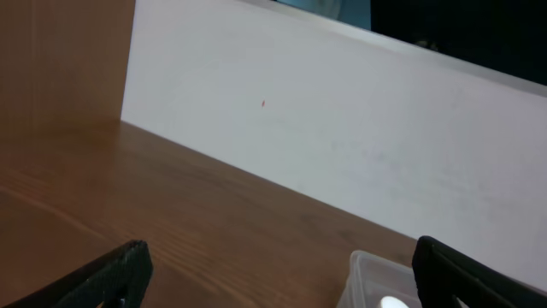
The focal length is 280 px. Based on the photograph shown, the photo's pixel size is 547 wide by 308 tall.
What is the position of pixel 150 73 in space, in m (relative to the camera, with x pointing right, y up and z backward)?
(-0.304, 0.197, -0.672)

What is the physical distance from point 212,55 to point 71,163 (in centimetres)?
35.3

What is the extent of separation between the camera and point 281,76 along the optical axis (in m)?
0.601

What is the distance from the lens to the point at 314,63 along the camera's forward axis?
57.9 cm

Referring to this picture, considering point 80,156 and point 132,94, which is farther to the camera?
point 132,94

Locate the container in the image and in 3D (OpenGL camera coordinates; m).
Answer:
(376, 279), at (0.118, -0.146, -0.323)

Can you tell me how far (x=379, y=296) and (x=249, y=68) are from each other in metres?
0.494

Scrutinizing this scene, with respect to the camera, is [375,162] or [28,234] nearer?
[28,234]

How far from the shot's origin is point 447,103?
0.540 meters

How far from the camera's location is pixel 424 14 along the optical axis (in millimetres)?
542

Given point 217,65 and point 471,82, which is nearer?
point 471,82

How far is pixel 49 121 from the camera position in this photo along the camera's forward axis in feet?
1.766

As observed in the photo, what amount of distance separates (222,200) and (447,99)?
1.561 feet

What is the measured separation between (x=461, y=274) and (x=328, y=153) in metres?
0.553

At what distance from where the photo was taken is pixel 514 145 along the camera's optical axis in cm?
53.2

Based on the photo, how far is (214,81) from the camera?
0.640m

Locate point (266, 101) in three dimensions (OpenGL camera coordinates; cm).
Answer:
(-2.1, 11.8, -62.3)

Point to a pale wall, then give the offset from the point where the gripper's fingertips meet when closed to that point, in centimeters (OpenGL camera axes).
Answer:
[342,128], offset (14.4, 8.9, -50.4)

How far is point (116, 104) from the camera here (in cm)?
69.0
